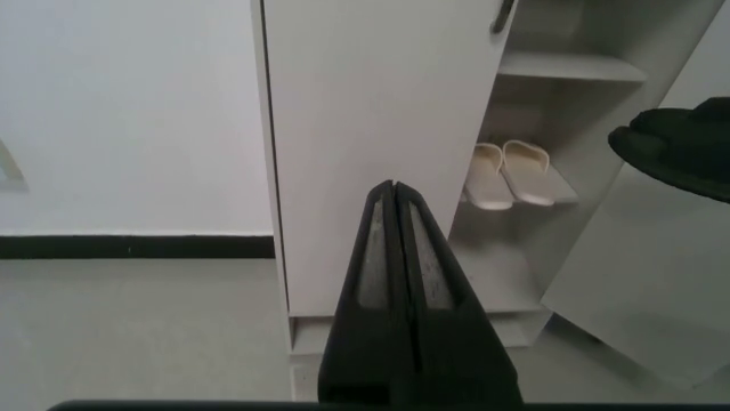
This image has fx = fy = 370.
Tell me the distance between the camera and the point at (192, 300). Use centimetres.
About 72.3 centimetres
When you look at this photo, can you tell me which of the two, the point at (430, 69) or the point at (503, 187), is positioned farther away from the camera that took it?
The point at (503, 187)
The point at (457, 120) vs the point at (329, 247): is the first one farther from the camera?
No
